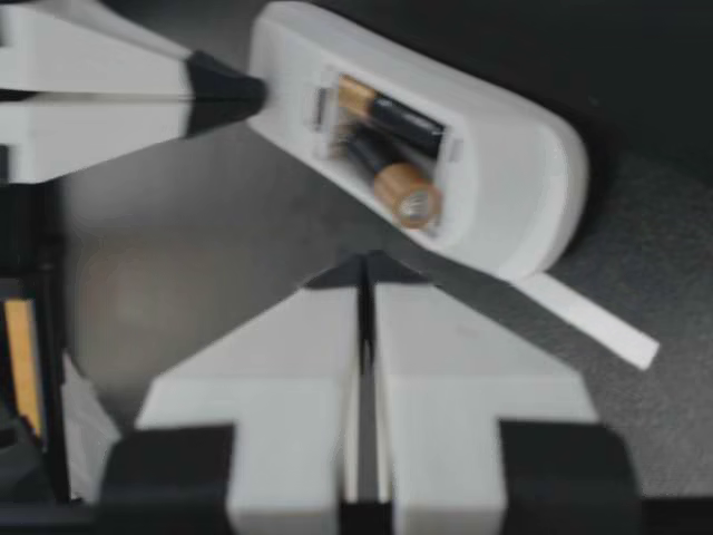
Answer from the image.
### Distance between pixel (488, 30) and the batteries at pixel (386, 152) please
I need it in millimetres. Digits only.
45

